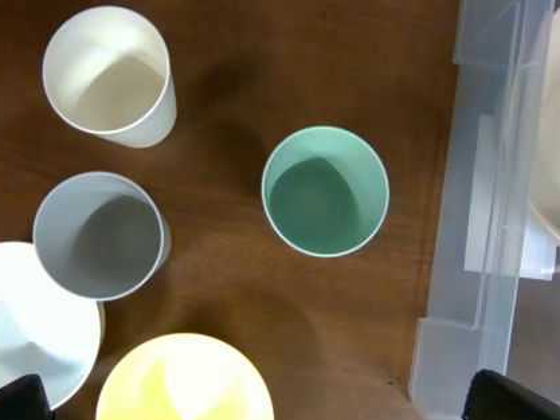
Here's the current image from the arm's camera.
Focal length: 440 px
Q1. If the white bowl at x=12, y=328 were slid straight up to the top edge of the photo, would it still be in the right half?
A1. no

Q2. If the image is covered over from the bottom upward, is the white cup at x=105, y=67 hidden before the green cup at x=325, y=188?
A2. no

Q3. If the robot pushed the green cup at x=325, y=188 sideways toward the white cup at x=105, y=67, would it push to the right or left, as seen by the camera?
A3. left

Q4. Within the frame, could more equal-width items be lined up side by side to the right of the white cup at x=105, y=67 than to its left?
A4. yes

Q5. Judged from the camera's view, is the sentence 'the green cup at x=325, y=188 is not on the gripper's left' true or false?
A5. true

